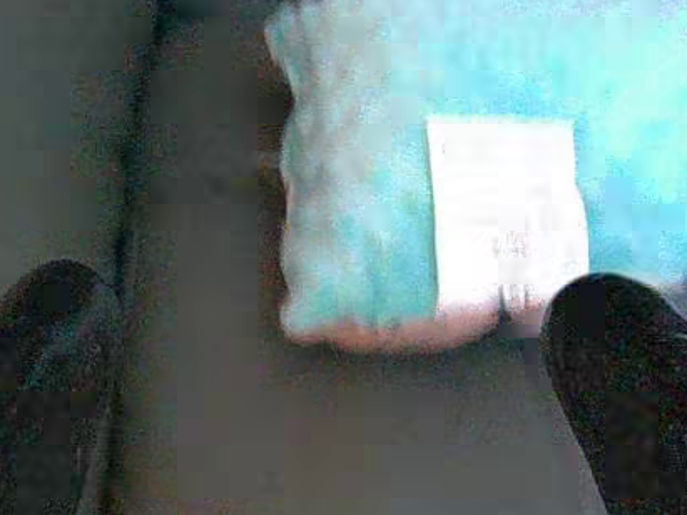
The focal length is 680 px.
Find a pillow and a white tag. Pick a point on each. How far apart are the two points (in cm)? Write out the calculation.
Pillow: at (615, 102), depth: about 23.2 cm
White tag: at (508, 208), depth: about 21.5 cm
Difference in the image plane: about 5.7 cm
Depth difference = 23.2 - 21.5 = 1.7 cm
Straight-line distance = sqrt(difference in the image plane^2 + depth difference^2) = sqrt(5.7^2 + 1.7^2) = 5.9 cm
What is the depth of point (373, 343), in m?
0.23
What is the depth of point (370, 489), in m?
0.21
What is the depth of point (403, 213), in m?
0.22
